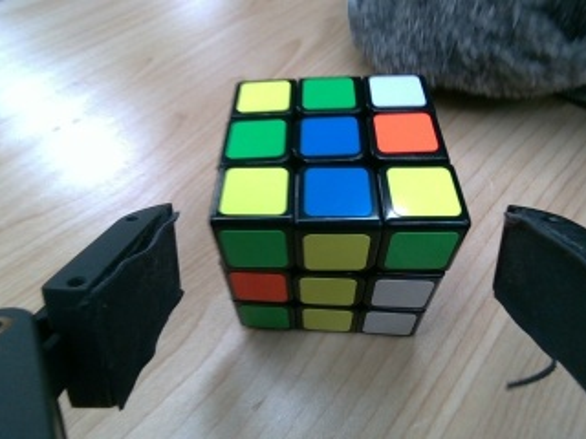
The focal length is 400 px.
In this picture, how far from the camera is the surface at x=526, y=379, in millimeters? Depth: 114 mm.
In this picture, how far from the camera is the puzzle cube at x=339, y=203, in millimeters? Depth: 76 mm.
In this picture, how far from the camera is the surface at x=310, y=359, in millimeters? Depth: 122 mm.
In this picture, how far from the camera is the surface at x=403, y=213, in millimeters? Depth: 74 mm.
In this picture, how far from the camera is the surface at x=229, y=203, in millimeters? Depth: 78 mm.
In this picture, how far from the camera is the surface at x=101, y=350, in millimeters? Depth: 66 mm.
